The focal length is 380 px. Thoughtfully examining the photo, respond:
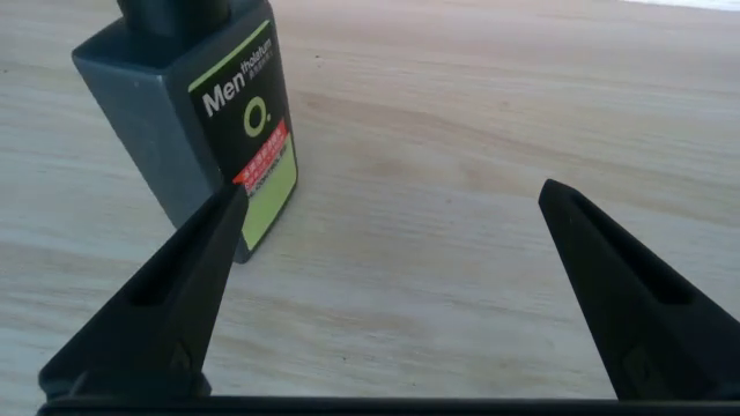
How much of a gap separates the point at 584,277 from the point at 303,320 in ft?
0.368

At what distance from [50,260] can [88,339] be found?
5.93 inches

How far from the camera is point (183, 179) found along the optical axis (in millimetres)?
131

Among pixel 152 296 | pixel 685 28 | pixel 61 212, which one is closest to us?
pixel 152 296

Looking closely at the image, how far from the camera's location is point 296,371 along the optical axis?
0.152 m

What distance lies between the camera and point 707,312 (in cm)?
7.3

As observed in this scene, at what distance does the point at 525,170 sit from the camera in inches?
8.80

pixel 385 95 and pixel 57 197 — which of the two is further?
pixel 385 95

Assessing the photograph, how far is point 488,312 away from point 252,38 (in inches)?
5.72

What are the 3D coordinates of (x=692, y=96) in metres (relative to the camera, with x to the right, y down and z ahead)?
(0.234, -0.083, 0.273)

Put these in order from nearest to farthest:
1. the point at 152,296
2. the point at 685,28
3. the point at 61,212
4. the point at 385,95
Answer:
the point at 152,296 → the point at 61,212 → the point at 385,95 → the point at 685,28

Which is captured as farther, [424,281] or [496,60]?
[496,60]

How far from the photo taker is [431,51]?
0.976ft

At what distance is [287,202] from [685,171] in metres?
0.236

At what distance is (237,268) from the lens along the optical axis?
17.9cm

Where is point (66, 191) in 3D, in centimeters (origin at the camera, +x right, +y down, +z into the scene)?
(-16.5, -1.1, 20.5)

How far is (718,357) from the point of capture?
2.56 inches

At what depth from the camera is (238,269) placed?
179 millimetres

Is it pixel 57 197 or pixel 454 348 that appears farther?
pixel 57 197

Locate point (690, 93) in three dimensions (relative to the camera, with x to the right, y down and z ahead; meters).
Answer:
(0.235, -0.086, 0.274)

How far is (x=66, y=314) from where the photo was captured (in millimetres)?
163

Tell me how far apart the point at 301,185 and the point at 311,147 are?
0.031 m

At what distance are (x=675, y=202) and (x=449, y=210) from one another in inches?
5.13
